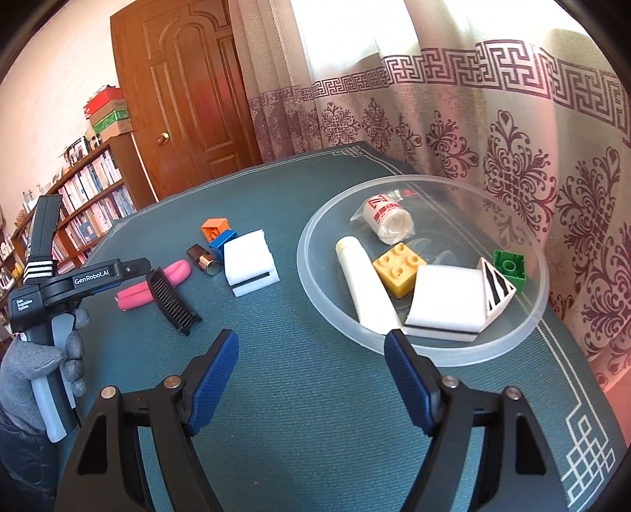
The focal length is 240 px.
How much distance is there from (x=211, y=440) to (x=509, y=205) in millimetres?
339

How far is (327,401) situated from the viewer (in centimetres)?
14.0

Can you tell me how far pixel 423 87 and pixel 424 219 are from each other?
21.8 cm

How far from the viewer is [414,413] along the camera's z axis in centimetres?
6.8

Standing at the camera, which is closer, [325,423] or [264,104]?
[325,423]

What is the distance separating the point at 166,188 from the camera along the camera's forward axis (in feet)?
4.088

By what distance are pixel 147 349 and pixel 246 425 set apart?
137 millimetres

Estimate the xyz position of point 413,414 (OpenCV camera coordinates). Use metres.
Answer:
(0.035, 0.051, 0.069)

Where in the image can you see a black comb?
(171, 301)

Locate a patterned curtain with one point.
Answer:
(512, 166)

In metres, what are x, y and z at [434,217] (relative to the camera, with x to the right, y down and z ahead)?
(0.140, -0.059, 0.249)

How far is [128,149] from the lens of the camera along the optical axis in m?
0.979

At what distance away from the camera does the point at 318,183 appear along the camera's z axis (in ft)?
1.283

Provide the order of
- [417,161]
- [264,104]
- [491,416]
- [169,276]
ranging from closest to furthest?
[491,416] → [169,276] → [417,161] → [264,104]

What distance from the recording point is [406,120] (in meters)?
0.297

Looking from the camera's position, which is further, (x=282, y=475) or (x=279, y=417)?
(x=279, y=417)

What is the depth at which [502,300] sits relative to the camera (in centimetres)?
12.6

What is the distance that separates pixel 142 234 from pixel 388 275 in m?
0.483

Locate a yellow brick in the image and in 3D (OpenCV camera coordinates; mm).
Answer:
(398, 268), at (65, -1, 174)

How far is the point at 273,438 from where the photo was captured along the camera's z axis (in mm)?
126

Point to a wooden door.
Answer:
(189, 91)

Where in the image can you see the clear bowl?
(315, 291)
